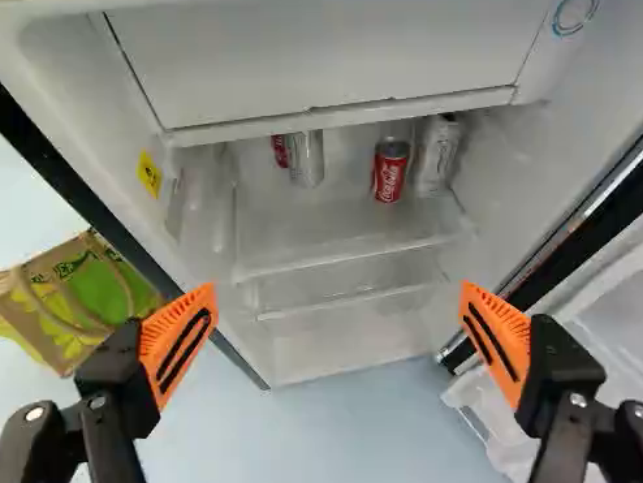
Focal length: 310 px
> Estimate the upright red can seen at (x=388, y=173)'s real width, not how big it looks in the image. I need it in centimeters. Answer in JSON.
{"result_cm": 5.4}
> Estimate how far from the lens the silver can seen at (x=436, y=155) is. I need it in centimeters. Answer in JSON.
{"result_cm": 47.5}
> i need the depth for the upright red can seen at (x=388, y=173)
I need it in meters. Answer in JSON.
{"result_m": 0.496}
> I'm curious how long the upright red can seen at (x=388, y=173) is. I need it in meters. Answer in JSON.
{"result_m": 0.107}
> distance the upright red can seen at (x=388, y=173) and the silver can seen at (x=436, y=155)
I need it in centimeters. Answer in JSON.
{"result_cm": 7.7}
